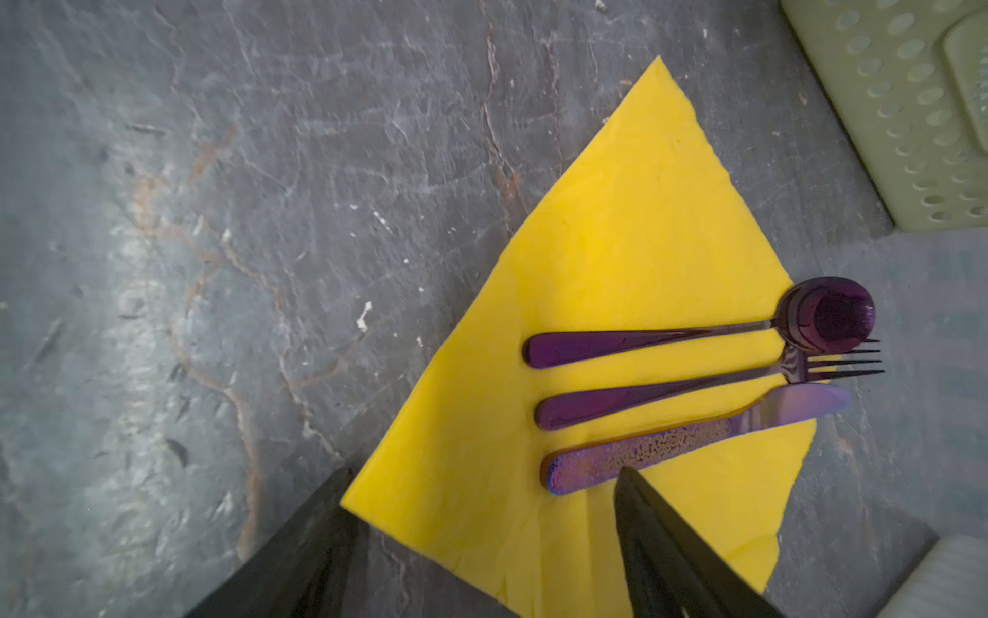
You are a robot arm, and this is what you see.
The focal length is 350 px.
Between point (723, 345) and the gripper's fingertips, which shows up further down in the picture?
The gripper's fingertips
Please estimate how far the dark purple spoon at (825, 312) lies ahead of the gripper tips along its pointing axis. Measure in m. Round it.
About 0.10 meters
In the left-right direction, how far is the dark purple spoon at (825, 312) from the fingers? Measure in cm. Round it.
Right: 18 centimeters
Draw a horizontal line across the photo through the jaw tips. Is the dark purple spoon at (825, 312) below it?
No
